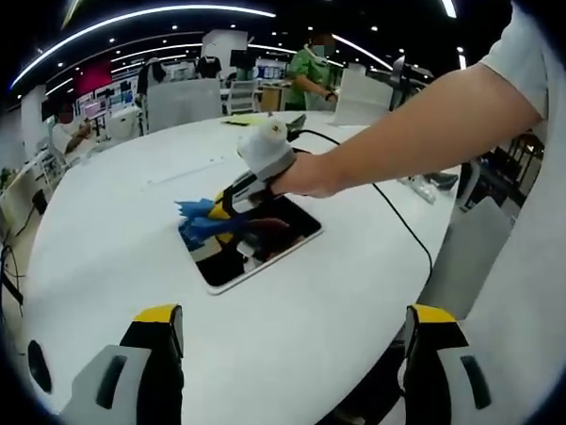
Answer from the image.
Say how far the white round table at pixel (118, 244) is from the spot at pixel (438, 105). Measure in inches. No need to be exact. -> 21
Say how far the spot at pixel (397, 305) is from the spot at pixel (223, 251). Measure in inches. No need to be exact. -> 11
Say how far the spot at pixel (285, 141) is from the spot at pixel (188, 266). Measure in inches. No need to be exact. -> 9
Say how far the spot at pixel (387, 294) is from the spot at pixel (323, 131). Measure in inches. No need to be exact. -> 34
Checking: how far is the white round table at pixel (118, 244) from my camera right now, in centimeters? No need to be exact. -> 29
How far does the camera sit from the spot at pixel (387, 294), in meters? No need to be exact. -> 0.27
